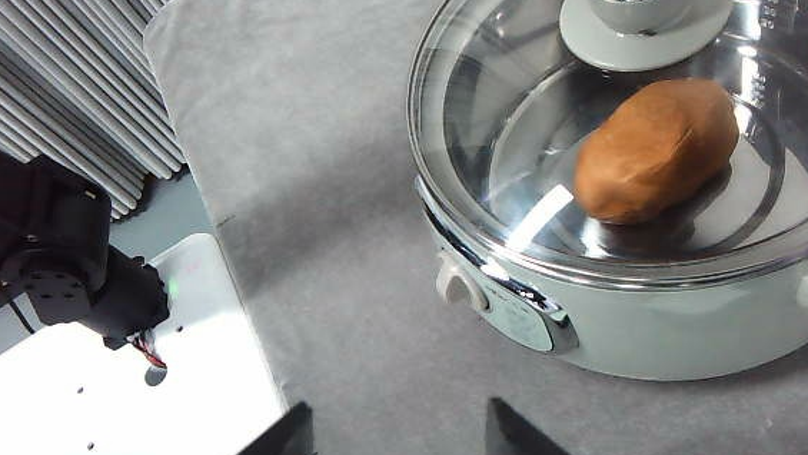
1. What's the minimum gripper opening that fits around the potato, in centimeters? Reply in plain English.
Somewhere near 6.0 centimetres.
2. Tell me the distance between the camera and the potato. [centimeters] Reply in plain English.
That's 32.2 centimetres.
